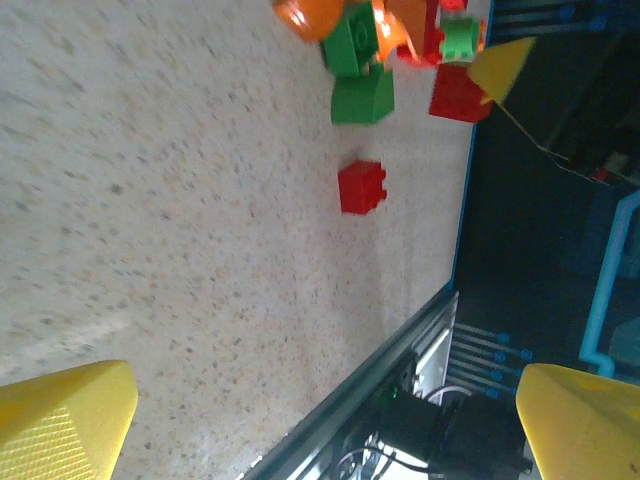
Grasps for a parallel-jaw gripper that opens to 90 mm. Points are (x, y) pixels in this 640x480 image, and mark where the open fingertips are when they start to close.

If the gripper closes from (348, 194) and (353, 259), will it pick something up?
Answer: No

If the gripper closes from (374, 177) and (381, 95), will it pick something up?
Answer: No

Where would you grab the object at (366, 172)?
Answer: [[354, 227], [360, 143]]

